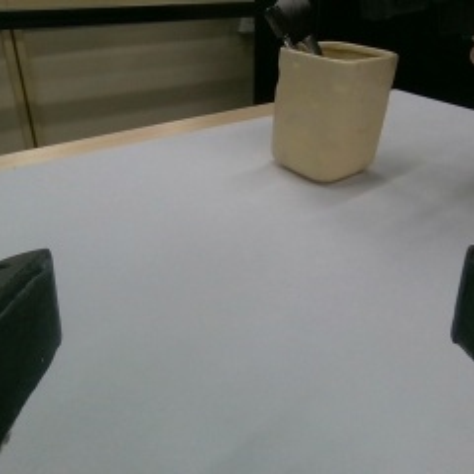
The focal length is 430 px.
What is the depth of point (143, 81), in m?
1.590
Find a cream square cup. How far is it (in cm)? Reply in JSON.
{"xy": [334, 85], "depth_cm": 34.1}
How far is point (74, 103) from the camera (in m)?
1.496
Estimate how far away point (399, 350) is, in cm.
22.7
